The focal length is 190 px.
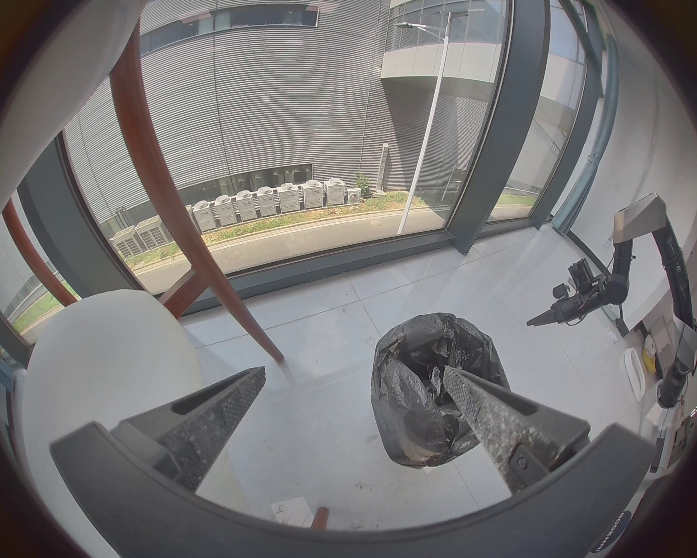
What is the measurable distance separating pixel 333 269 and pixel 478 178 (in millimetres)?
777

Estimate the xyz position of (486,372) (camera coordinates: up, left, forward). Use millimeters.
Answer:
(-168, -249, 273)

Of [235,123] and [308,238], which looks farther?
[308,238]

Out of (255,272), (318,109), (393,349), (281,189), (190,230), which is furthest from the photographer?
(255,272)

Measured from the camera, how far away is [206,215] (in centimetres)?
45.2

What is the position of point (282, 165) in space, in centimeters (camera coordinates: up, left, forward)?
(31.5, 18.2, 45.5)

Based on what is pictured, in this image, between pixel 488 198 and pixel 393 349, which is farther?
pixel 488 198

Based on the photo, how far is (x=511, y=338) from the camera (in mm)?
595

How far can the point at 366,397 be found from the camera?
0.452 metres

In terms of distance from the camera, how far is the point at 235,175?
0.420 meters

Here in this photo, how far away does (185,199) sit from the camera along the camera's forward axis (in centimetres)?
39.2

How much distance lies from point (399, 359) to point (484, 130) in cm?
96.2

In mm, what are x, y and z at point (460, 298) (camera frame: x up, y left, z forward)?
(-78, -464, 713)

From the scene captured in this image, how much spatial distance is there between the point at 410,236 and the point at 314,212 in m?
0.482

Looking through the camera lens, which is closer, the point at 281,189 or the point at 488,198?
the point at 281,189

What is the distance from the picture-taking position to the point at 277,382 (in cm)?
45.4

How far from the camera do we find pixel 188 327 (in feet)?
1.678

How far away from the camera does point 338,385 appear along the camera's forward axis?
468 millimetres

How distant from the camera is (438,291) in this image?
0.727 metres

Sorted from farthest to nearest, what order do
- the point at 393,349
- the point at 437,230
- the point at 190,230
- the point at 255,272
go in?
1. the point at 437,230
2. the point at 255,272
3. the point at 393,349
4. the point at 190,230

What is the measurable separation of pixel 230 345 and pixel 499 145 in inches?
48.78

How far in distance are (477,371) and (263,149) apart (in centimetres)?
69.9

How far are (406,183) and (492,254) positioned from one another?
2.431 ft
